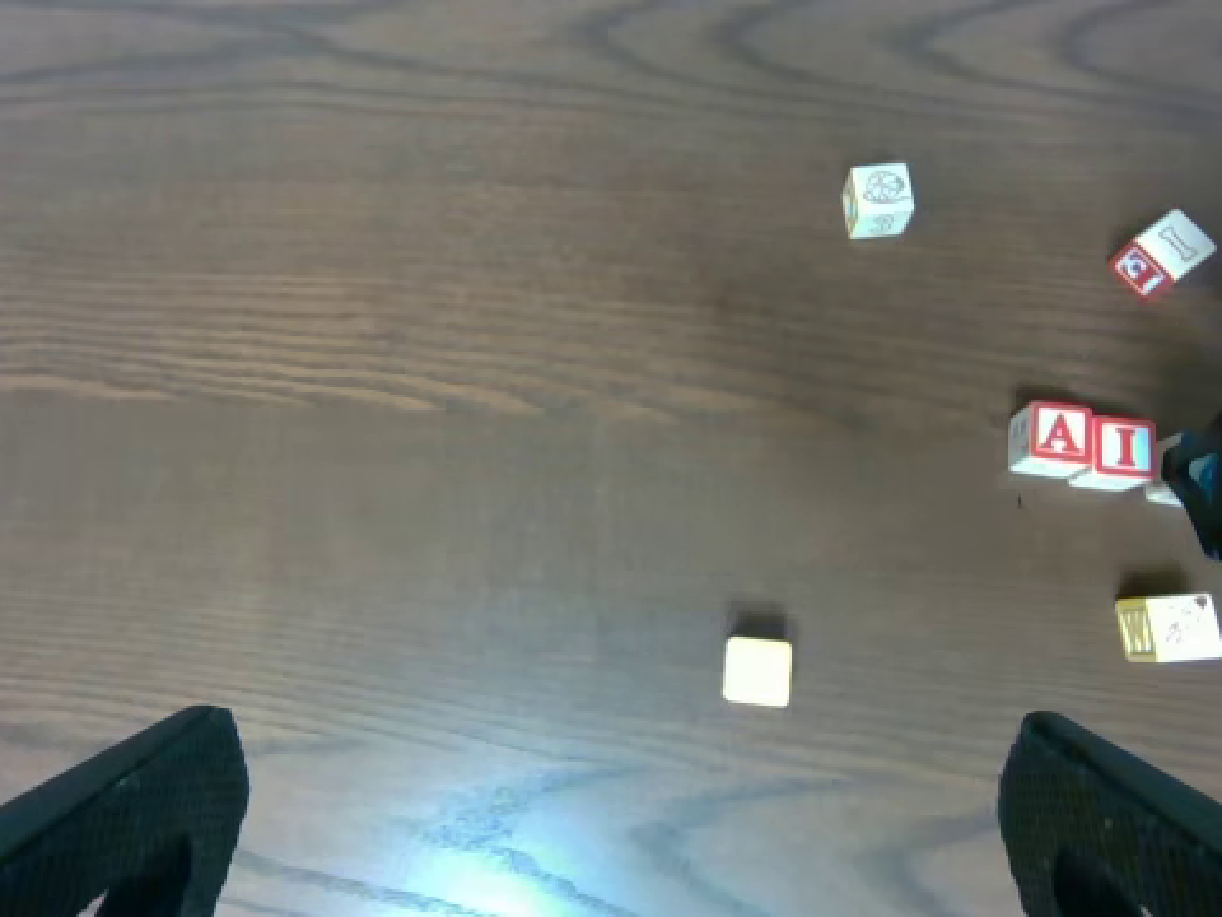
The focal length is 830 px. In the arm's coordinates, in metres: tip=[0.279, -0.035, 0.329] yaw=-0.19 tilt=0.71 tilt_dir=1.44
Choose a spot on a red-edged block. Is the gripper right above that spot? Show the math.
Red-edged block: pixel (1121, 469)
Spot straight below the gripper: (645, 693)
Offset right in the picture ≈ 0.232 m
Offset up in the picture ≈ 0.107 m
Picture right, in the arm's axes = (cos(yaw), sin(yaw)) = (cos(-0.19), sin(-0.19)) = (0.982, -0.189)
Picture up, in the arm's axes = (-sin(yaw), cos(yaw)) = (0.189, 0.982)
Move = offset right × picture right + offset up × picture up = 0.232 × (0.982, -0.189) + 0.107 × (0.189, 0.982) = (0.248, 0.061) m
New position = tip + move = (0.279, -0.035) + (0.248, 0.061) = (0.527, 0.026) m
Length of the move = √(0.248² + 0.061²) = 0.255 m
Lined up (within 0.02 m)? 0.255 ≥ 0.02, so no
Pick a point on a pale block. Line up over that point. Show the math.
Pale block: pixel (757, 663)
Spot straight below the gripper: (645, 693)
Offset right in the picture ≈ 0.054 m
Offset up in the picture ≈ 0.015 m
Picture right, in the arm's axes = (cos(yaw), sin(yaw)) = (cos(-0.19), sin(-0.19)) = (0.982, -0.189)
Picture up, in the arm's axes = (-sin(yaw), cos(yaw)) = (0.189, 0.982)
Move = offset right × picture right + offset up × picture up = 0.054 × (0.982, -0.189) + 0.015 × (0.189, 0.982) = (0.056, 0.005) m
New position = tip + move = (0.279, -0.035) + (0.056, 0.005) = (0.335, -0.030) m
Length of the move = √(0.056² + 0.005²) = 0.056 m
Lined up before the move (within 0.02 m)? 0.056 ≥ 0.02, so no
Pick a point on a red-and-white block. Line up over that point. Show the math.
Red-and-white block: pixel (1052, 441)
Spot straight below the gripper: (645, 693)
Offset right in the picture ≈ 0.201 m
Offset up in the picture ≈ 0.121 m
Picture right, in the arm's axes = (cos(yaw), sin(yaw)) = (cos(-0.19), sin(-0.19)) = (0.982, -0.189)
Picture up, in the arm's axes = (-sin(yaw), cos(yaw)) = (0.189, 0.982)
Move = offset right × picture right + offset up × picture up = 0.201 × (0.982, -0.189) + 0.121 × (0.189, 0.982) = (0.220, 0.081) m
New position = tip + move = (0.279, -0.035) + (0.220, 0.081) = (0.499, 0.046) m
Length of the move = √(0.220² + 0.081²) = 0.234 m
Lined up before the move (within 0.02 m)? 0.234 ≥ 0.02, so no
